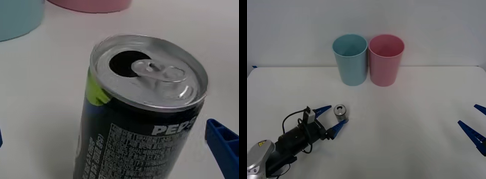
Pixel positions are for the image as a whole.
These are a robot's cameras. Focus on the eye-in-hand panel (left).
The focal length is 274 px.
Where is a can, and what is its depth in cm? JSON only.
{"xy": [137, 135], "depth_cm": 10.9}
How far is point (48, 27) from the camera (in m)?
0.344
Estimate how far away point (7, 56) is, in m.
0.283
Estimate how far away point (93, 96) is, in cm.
11.4
